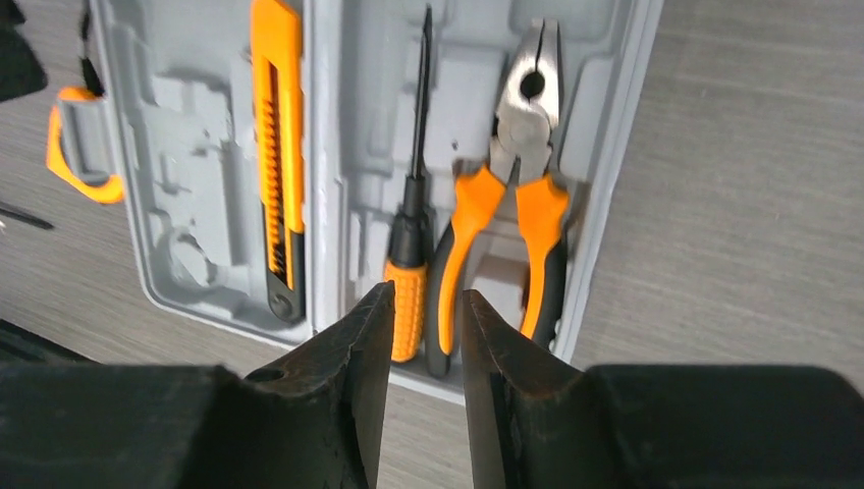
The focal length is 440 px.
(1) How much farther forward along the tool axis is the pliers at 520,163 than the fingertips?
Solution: 2.2 in
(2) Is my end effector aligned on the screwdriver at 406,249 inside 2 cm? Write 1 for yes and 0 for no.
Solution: 0
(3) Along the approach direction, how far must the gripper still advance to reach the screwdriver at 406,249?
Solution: 1.8 in
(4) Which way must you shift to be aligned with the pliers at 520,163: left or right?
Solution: right
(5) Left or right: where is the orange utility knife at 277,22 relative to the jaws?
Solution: left
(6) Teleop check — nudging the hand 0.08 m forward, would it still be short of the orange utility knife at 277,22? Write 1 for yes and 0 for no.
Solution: 1
